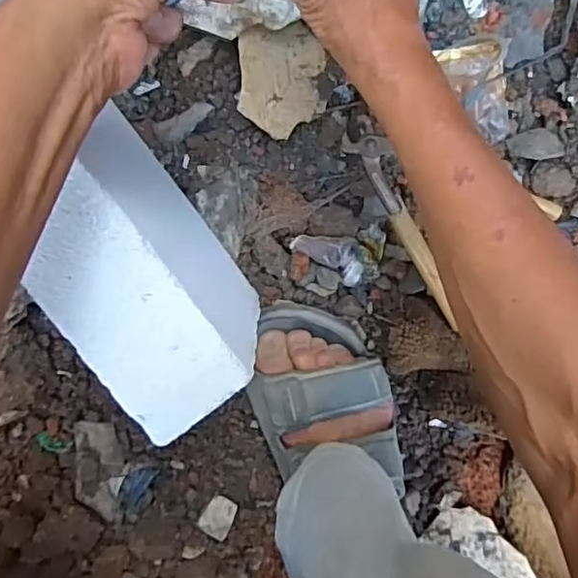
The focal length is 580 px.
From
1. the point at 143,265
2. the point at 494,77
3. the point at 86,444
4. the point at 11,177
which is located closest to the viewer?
the point at 11,177

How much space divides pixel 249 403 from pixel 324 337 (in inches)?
3.79

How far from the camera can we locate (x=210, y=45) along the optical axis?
52.9 cm

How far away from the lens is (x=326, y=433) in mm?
537

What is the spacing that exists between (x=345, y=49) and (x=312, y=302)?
0.271m

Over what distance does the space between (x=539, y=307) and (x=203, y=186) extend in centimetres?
35.2

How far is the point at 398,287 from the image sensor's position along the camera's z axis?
560mm

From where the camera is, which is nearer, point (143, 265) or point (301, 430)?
point (143, 265)

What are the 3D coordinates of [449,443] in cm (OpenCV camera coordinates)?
(15.7, 14.5, 58.6)

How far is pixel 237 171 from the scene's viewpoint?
1.774 ft

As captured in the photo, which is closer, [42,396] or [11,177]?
[11,177]

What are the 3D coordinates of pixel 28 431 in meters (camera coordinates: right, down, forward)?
(-0.241, 0.127, 0.579)

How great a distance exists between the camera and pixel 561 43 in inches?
20.90

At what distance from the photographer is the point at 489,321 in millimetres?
317

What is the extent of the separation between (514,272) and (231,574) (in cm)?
45.3

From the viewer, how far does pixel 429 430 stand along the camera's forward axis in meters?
0.580

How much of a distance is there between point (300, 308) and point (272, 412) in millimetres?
94

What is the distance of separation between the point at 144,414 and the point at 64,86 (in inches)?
8.12

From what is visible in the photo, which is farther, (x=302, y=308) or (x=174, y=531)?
(x=174, y=531)

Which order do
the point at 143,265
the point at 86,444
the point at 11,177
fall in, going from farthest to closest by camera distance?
1. the point at 86,444
2. the point at 143,265
3. the point at 11,177

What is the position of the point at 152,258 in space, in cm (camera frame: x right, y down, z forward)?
(-8.1, -2.1, 35.5)

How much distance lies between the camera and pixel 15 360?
0.526 metres

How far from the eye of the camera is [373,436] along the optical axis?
54.5cm
